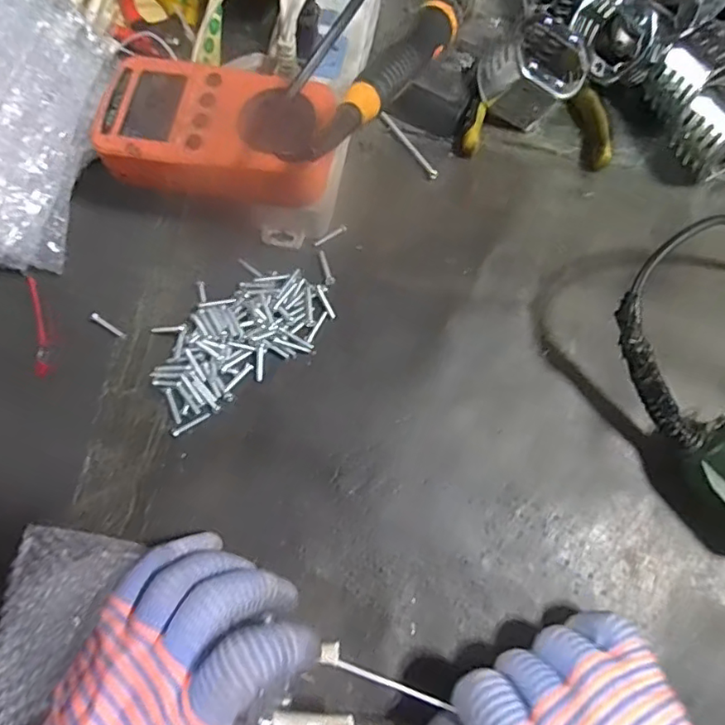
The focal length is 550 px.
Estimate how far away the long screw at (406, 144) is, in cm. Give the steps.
Opposite edges: (380, 114), (436, 179)
Physical span ~ 5.6 cm
Apparent span = sqrt((436 - 380)**2 + (179 - 114)**2) = 86 px
Depth = focal length * physical span / apparent span = 550 * 5.6 / 86 = 35.8 cm
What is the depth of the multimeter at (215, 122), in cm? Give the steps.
Opposite edges: (92, 123), (334, 160)
Physical span ~ 13.7 cm
Apparent span = sqrt((334 - 92)**2 + (160 - 123)**2) = 245 px
Depth = focal length * physical span / apparent span = 550 * 13.7 / 245 = 30.8 cm
